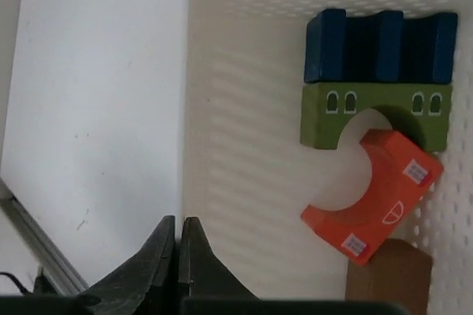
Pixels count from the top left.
**Quick one: tapping the olive green block at pixel (416, 108) to move it nearer the dark blue block at pixel (326, 30). right or left side, as seen in the image?**
right

**Suppose the image is mirrored top-to-bottom; is the small blue wood block at pixel (428, 36) then positioned lower in it than the olive green block at pixel (416, 108)?**
yes

**If the dark blue block at pixel (326, 30) slides left in the image, does the sideways gap between it and the olive green block at pixel (416, 108) get smaller?**
no

**Taking image rows numbered from the top, is the row of the orange-red block at pixel (405, 170) minus the row of the small blue wood block at pixel (428, 36) negative or positive?**
positive

